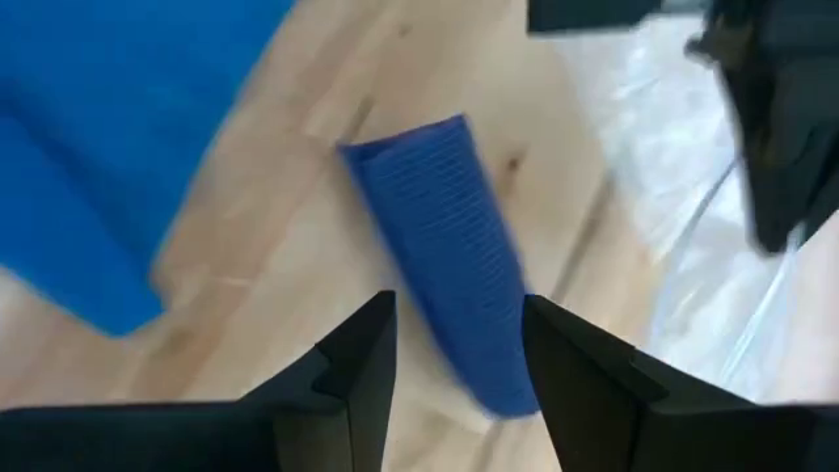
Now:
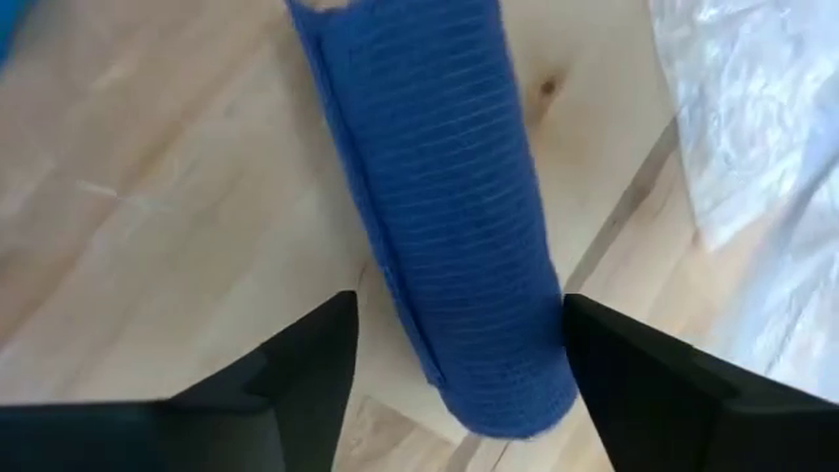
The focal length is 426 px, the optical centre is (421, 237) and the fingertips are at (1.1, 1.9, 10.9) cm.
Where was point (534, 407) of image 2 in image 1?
[523, 388]
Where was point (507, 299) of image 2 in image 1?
[501, 321]
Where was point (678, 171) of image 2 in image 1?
[618, 207]
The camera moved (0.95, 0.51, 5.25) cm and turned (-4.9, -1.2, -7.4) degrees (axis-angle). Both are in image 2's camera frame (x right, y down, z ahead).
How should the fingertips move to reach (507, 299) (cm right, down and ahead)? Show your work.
Match in image 1: (501, 321)
Lens distortion: small
Without the rotation = (501, 321) rotated by (4.9, 1.2, 7.4) degrees = (500, 294)
Disparity in x = 500 - 507 = -7 px, too small to triangulate
Depth by eye ≈ 9.8 cm
Right of the camera = (x - centre x) × depth / focal length = (507 - 421) × 9.8 / 426 = 2.0 cm
Down from the camera = (y - centre y) × depth / focal length = (299 - 237) × 9.8 / 426 = 1.4 cm
Offset = (right, down, depth) - fingertips = (2.0, 1.4, 9.8) - (1.1, 1.9, 10.9) = (0.9, -0.5, -1.1) cm
Is that point where the fingertips would close? yes
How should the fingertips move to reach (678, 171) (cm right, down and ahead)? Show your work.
Match in image 1: (618, 207)
Lens distortion: small
Without the rotation = (618, 207) rotated by (4.9, 1.2, 7.4) degrees = (635, 196)
Disparity in x = 635 - 678 = -43 px
Pixels from centre = 635 - 421 = 214 px
Depth = (focal length × move right - pixels from centre × move ahead) / disparity = (426 × 0.95 - 214 × 5.25) / (-43) = (404.7 - 1123.5) / (-43) = -718.8 / (-43) = 16.7 cm
Right of the camera = (x - centre x) × depth / focal length = (678 - 421) × 16.7 / 426 = 10.1 cm
Down from the camera = (y - centre y) × depth / focal length = (171 - 237) × 16.7 / 426 = -2.6 cm
Offset = (right, down, depth) - fingertips = (10.1, -2.6, 16.7) - (1.1, 1.9, 10.9) = (9.0, -4.5, 5.8) cm
Is that point where the fingertips would close? no
